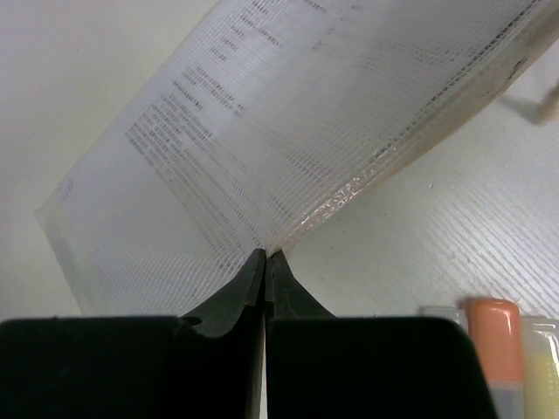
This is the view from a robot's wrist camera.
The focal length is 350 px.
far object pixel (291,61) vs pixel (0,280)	pixel (0,280)
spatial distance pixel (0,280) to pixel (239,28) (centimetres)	28.1
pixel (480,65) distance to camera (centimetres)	17.8
